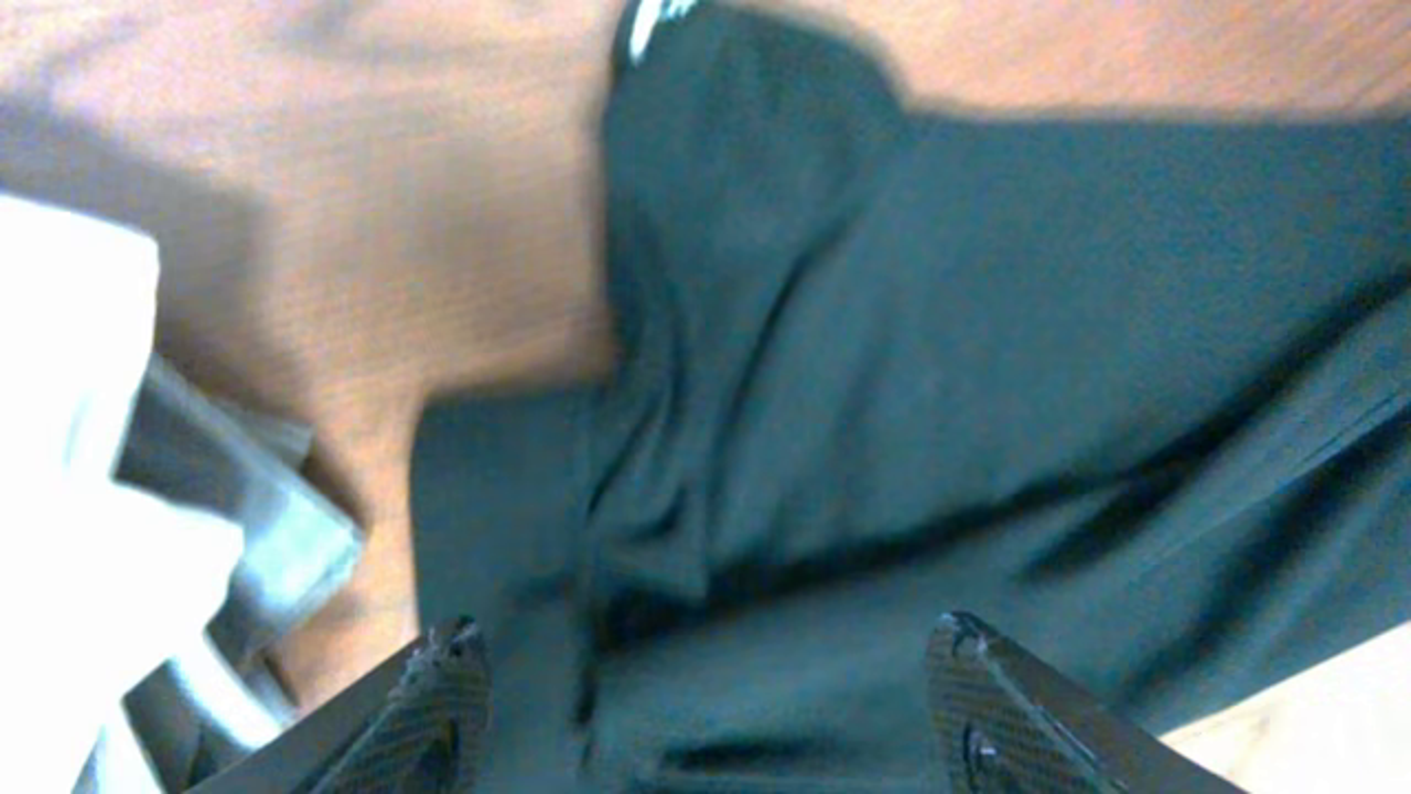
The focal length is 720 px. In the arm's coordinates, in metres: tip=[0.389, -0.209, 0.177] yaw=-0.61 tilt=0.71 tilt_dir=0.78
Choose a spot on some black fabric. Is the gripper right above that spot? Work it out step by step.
Black fabric: at (1006, 389)
Spot straight below the gripper: (630, 599)
Error right in the picture ≈ 0.163 m
Error up in the picture ≈ 0.091 m
Picture right, in the arm's axes = (cos(yaw), sin(yaw)) = (cos(-0.61), sin(-0.61)) = (0.820, -0.573)
Picture up, in the arm's axes = (-sin(yaw), cos(yaw)) = (0.573, 0.820)
Move = error right × picture right + error up × picture up = 0.163 × (0.820, -0.573) + 0.091 × (0.573, 0.820) = (0.186, -0.019) m
Goal = tip + move = (0.389, -0.209) + (0.186, -0.019) = (0.575, -0.228) m
Length of the move = √(0.186² + (-0.019)²) = 0.187 m
Lined up (within 0.02 m)? 0.187 ≥ 0.02, so no
